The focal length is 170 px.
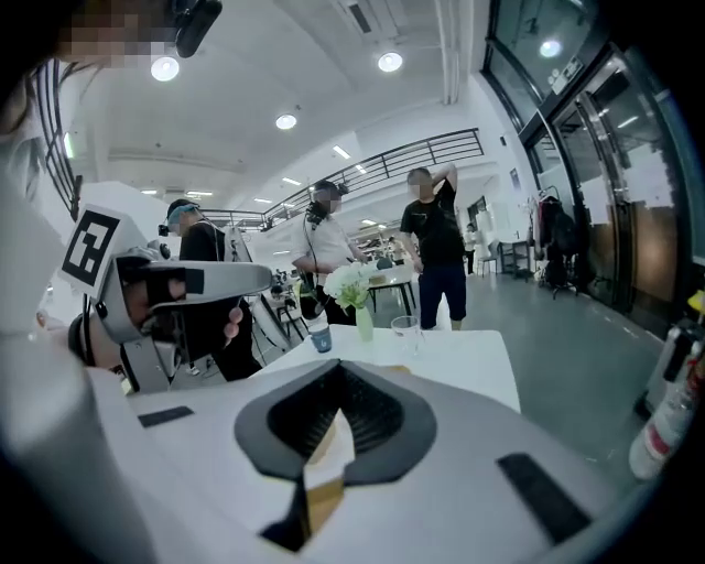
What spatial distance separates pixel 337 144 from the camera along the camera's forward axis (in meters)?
4.07

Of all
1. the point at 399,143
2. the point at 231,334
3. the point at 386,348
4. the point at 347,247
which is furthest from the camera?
the point at 399,143

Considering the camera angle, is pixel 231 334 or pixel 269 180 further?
pixel 269 180

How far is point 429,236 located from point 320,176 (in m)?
4.93

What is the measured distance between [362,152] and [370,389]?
17.144ft

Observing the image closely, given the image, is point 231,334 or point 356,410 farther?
point 231,334

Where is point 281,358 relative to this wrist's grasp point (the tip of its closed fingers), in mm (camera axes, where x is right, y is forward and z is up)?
(-225, 465, -234)

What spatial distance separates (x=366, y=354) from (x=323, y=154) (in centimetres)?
569.1

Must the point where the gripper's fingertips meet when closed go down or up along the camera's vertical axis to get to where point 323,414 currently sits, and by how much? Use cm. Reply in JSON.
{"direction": "down", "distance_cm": 2.7}

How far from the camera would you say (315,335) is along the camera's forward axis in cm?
54.3

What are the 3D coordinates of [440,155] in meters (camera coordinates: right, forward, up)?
(2.296, 3.059, 3.003)

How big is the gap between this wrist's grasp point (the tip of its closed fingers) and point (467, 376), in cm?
37.9

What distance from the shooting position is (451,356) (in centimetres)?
37.7

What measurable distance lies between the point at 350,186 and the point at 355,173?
0.40 metres

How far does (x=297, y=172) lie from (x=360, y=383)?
6340 mm

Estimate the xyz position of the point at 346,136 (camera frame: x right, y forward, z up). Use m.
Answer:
(0.088, 3.791, 4.114)

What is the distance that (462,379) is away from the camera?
292 millimetres

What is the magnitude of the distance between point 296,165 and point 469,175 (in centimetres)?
499.0

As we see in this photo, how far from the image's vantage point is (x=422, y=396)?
0.06 m

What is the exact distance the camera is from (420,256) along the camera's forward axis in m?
1.16

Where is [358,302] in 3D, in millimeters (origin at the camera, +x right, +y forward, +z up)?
(49, 539, -66)

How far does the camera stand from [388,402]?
6.4 centimetres

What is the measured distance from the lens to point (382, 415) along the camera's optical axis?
0.07 meters

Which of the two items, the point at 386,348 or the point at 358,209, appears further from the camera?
the point at 358,209

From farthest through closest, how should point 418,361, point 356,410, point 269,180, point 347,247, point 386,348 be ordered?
point 269,180
point 347,247
point 386,348
point 418,361
point 356,410

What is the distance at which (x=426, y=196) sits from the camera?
1.00m

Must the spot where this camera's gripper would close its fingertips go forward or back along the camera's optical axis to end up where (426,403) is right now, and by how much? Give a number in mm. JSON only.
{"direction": "back", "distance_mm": 51}
